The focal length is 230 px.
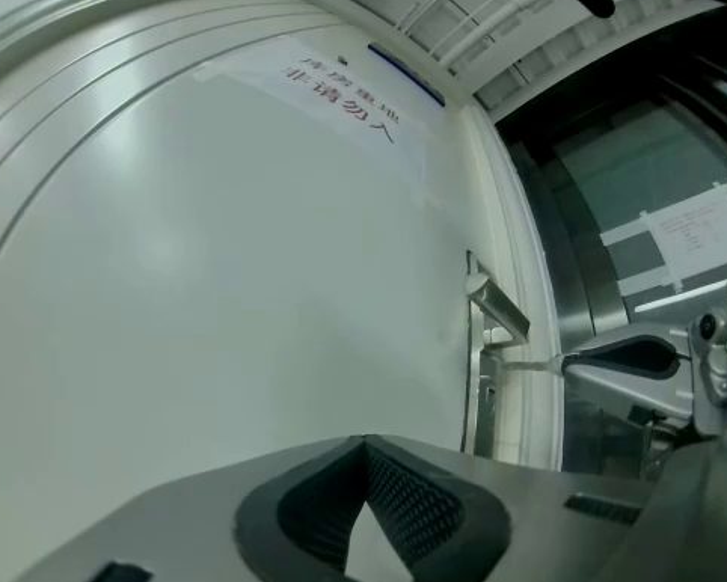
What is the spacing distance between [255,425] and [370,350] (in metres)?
0.100

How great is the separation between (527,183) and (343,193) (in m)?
0.880

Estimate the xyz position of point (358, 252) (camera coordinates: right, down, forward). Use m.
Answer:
(-0.005, -0.034, 0.201)

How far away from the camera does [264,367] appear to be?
0.420 feet

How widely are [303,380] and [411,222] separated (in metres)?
0.210

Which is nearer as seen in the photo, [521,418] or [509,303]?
[509,303]

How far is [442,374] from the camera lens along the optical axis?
0.214 m

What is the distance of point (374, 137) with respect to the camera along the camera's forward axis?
28.5 cm

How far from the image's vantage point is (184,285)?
11.7cm

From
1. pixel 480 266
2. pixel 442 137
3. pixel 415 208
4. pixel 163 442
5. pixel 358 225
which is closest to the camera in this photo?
pixel 163 442

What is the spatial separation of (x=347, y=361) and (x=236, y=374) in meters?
0.078

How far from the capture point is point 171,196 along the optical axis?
126mm

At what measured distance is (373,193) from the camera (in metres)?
0.241

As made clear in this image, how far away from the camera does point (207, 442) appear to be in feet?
0.309

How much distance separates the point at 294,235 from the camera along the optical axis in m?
0.171

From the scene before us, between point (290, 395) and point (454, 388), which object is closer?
point (290, 395)

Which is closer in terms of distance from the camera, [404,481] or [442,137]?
[404,481]

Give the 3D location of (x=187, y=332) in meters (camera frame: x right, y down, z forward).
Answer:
(-0.101, 0.021, 0.110)

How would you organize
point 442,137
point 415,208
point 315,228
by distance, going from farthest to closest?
point 442,137, point 415,208, point 315,228

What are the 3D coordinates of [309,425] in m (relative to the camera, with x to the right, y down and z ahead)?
(-0.035, 0.087, 0.129)

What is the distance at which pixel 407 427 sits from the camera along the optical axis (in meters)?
0.171

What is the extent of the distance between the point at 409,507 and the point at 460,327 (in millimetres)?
227

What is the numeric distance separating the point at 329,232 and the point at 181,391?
0.156 m
